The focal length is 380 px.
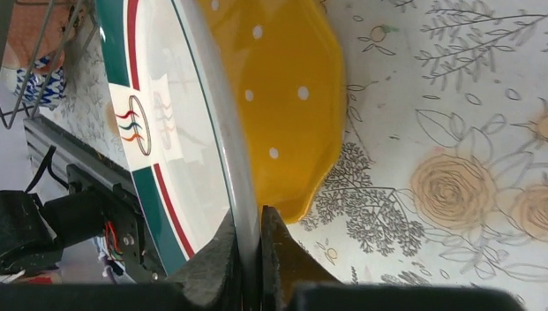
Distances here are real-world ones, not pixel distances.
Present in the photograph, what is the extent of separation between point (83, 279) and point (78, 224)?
0.796 ft

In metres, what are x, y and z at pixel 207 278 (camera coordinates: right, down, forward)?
(-0.013, 0.025, 0.076)

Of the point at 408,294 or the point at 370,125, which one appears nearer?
the point at 408,294

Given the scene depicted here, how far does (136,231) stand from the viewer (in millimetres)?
434

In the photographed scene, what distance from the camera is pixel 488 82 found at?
0.17 meters

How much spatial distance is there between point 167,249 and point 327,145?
0.13m

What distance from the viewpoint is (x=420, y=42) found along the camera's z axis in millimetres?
188

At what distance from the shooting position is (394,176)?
8.38 inches

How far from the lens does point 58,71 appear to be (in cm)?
42.6

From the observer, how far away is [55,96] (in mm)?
439

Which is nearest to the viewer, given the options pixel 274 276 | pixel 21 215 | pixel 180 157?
pixel 274 276

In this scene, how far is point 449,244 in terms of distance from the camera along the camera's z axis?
7.92 inches

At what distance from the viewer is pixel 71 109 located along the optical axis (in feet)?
1.65

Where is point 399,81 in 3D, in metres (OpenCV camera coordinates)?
(0.064, -0.038, 0.199)

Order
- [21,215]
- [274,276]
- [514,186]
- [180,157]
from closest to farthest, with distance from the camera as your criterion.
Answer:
[274,276]
[514,186]
[180,157]
[21,215]

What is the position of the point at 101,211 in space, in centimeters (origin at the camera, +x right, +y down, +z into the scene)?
(-21.9, 7.1, 47.2)

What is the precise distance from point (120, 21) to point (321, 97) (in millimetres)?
122

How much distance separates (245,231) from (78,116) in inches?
18.36

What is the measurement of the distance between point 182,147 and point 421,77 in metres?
0.13

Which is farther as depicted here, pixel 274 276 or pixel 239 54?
pixel 239 54

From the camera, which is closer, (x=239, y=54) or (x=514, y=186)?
(x=514, y=186)

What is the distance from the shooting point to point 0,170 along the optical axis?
0.66 metres
